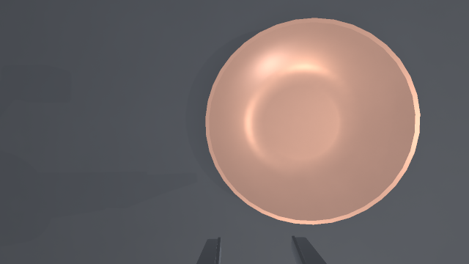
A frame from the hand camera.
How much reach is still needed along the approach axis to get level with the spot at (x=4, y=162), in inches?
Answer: approximately 6.3 in
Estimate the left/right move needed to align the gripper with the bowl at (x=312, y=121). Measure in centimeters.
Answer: 5.9 cm to the right
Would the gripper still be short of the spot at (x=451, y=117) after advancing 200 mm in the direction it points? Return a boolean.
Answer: false
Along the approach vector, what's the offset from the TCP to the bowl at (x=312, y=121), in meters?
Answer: approximately 0.101 m
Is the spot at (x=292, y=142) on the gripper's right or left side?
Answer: right
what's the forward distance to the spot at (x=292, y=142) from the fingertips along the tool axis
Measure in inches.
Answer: approximately 4.0 in
